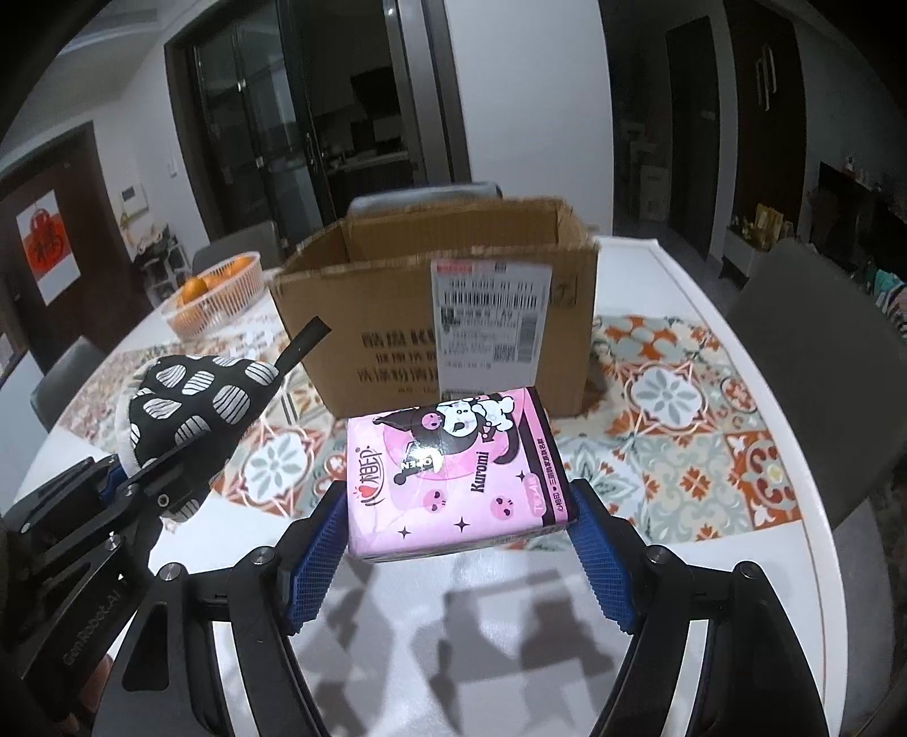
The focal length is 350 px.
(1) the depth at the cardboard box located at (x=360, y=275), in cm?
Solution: Approx. 21.0 cm.
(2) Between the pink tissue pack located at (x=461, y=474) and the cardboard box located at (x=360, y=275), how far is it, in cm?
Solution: Approx. 16.0 cm.
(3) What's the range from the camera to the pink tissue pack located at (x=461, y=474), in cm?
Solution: Approx. 10.1 cm.
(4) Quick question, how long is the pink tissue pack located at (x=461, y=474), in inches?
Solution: Approx. 2.6 in.
